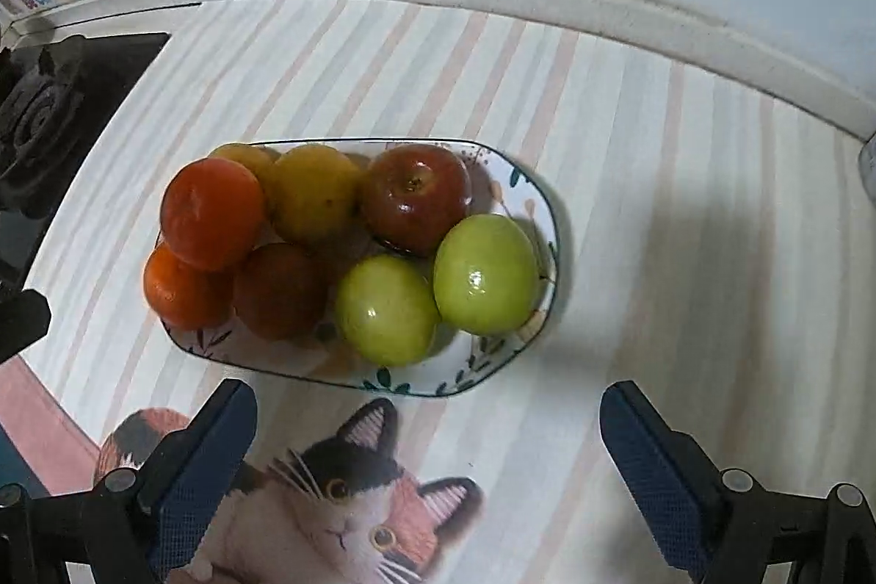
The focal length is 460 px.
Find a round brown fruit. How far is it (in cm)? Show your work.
Location: (280, 288)
Opposite edges: (280, 243), (280, 339)
Span in the image = 339 - 243 = 96 px
Physical span ≈ 5.4 cm
Distance from the camera = focal length * physical span / span in the image = 460 * 5.4 / 96 = 25.9 cm
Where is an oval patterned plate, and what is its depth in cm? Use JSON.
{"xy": [460, 361], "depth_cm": 24.6}
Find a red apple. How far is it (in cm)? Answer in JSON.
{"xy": [415, 192], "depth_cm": 23.5}
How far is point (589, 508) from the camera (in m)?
0.22
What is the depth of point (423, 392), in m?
0.23
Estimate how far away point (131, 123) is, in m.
0.40
